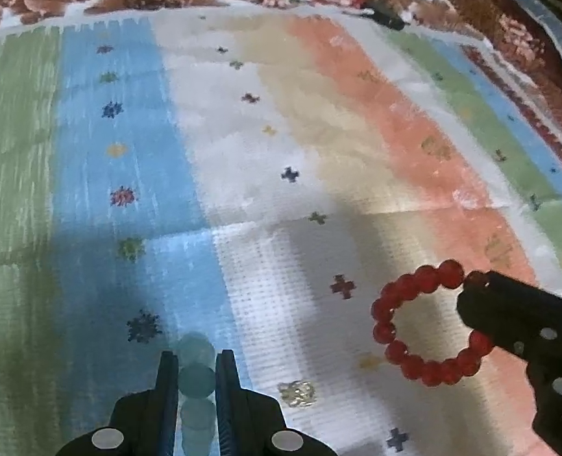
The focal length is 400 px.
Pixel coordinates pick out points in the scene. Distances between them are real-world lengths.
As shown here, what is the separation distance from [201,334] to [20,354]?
0.386 ft

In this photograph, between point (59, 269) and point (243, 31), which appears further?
point (243, 31)

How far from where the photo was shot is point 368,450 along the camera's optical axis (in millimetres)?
219

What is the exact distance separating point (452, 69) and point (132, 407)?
69.6 cm

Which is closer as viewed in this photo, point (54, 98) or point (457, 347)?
point (457, 347)

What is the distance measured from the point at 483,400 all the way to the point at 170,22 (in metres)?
0.564

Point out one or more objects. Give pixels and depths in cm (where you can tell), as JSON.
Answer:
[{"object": "ring", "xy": [426, 324]}, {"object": "pale blue bead bracelet", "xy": [196, 390]}, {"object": "striped cloth", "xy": [124, 132], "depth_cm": 33.6}]

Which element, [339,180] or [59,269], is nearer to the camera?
[59,269]

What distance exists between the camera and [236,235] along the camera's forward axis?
0.289 meters

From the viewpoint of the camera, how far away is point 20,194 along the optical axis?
271mm

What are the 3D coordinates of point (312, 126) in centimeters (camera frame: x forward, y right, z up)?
(39.3, 3.4, 10.1)

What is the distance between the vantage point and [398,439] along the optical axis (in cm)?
22.6

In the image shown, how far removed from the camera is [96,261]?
252mm

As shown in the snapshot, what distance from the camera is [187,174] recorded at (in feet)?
1.044

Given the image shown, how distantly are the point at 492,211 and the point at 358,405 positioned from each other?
27.1 cm

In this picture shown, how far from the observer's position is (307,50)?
0.504m

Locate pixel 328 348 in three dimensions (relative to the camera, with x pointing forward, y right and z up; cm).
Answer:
(25.4, 3.3, -7.8)

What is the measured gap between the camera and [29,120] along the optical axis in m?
0.323
